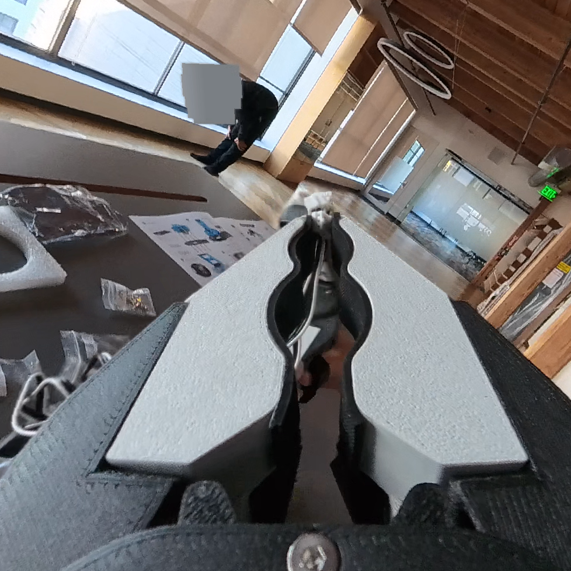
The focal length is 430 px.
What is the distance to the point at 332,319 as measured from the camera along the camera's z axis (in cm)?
38.0

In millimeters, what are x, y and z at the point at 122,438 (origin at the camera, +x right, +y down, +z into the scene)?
(-25, 24, 73)

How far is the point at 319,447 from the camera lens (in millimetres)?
490

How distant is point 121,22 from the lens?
156.03 inches

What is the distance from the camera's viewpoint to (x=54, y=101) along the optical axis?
12.284 ft

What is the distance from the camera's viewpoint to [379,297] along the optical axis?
9.5cm

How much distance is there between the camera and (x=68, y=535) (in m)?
0.062

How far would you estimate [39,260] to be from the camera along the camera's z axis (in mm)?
457

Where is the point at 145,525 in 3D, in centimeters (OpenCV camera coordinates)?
(-1.8, 3.1, 6.2)

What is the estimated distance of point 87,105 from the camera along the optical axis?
3978 mm

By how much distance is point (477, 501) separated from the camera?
0.059 m
